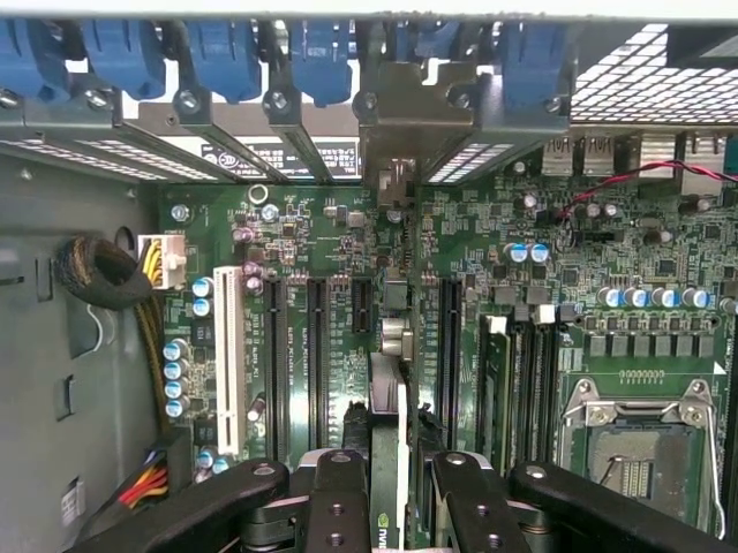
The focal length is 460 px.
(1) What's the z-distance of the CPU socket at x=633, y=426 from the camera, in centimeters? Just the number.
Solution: 21.8
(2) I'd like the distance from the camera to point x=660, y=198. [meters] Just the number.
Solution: 0.211
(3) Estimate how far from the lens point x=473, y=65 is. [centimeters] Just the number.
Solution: 9.7
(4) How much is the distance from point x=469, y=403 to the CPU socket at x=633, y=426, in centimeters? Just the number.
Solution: 8.1
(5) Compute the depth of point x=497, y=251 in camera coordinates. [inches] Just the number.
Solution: 8.4
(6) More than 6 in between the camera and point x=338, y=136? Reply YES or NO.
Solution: NO
